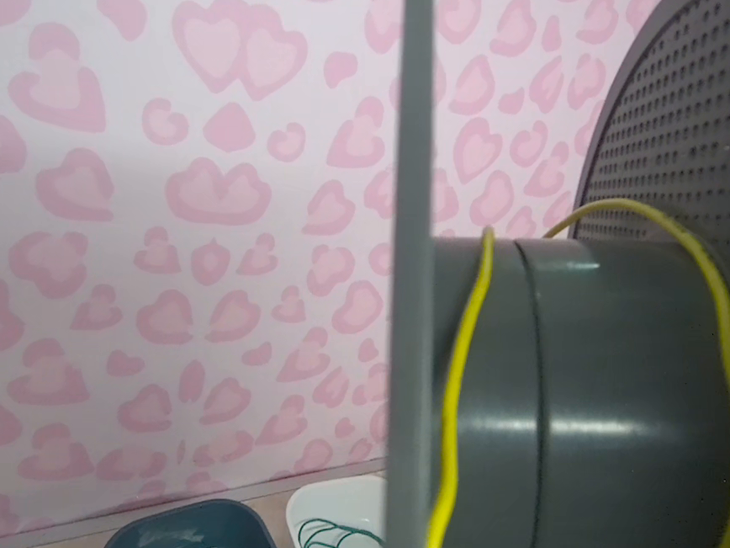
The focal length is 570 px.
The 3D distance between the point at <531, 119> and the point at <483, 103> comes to 83 mm.
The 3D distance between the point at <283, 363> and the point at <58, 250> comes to 276 mm.
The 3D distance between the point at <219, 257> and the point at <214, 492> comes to 320 mm.
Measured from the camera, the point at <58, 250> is 523 mm away.
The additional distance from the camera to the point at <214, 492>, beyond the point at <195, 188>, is 186 mm.
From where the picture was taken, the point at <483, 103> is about 670 mm away.
